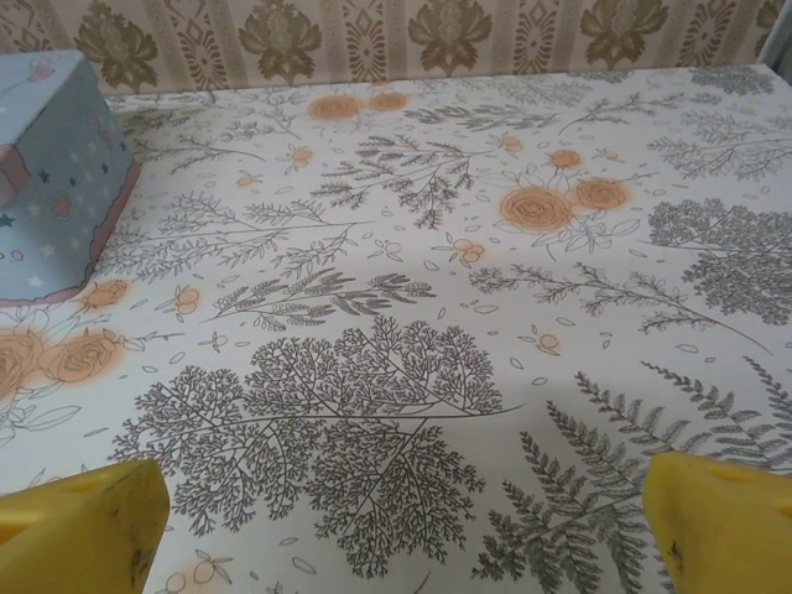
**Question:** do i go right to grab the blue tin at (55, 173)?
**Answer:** No.

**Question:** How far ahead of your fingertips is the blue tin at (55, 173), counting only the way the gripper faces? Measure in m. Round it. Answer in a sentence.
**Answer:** In the pointing direction, the distance still to close between the jaws and the blue tin at (55, 173) is 0.17 m.

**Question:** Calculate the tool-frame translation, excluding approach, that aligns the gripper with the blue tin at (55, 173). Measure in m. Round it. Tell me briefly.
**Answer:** The gripper should go 0.17 m left and 0.03 m up.

